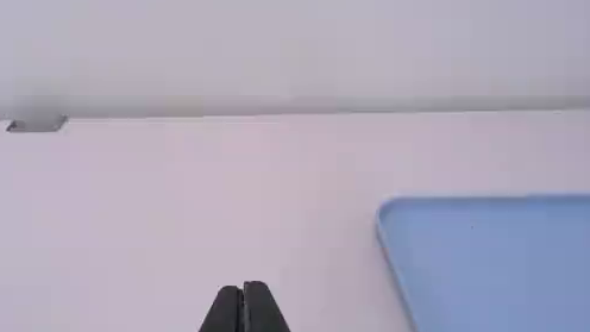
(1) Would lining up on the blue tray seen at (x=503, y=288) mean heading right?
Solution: yes
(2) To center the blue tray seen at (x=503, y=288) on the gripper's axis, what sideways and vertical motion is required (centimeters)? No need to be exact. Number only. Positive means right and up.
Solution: [19, -18]
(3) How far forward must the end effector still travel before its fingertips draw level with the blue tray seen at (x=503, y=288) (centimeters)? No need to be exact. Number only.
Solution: 19
